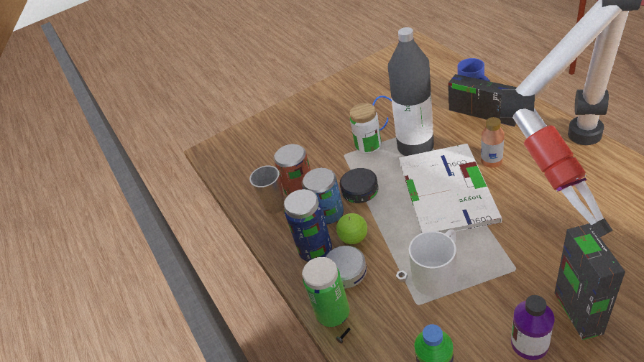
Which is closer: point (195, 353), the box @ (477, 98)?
The box @ (477, 98) sits closer.
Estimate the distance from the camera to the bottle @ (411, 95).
Close to 117.3 cm.
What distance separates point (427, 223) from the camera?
Maybe 113.4 cm.
